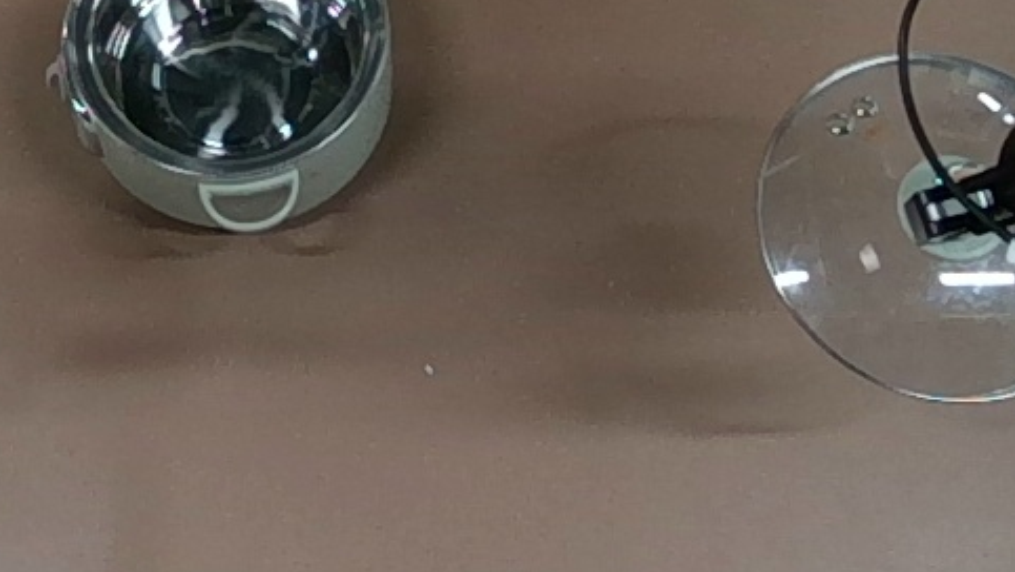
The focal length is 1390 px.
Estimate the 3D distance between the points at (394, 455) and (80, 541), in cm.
24.1
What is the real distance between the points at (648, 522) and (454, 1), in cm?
44.9
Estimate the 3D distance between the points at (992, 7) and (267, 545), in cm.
74.4
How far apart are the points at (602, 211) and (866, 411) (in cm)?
24.7
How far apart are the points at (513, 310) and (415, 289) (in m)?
0.079
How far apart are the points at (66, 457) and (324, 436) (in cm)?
19.6
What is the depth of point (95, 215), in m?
1.119
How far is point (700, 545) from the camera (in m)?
1.015
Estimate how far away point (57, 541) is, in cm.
103.0
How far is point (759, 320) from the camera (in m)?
1.066
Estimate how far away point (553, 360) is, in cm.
106.2
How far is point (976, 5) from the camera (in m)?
1.160
